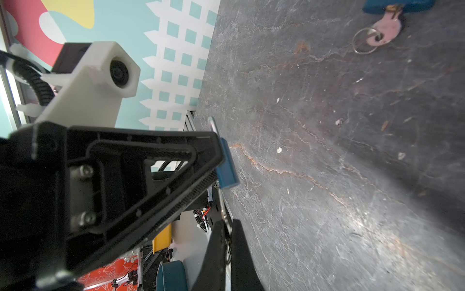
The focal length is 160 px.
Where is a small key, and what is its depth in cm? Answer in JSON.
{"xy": [388, 26], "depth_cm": 11.3}
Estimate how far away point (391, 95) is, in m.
0.116
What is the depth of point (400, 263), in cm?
10.8
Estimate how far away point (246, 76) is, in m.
0.275
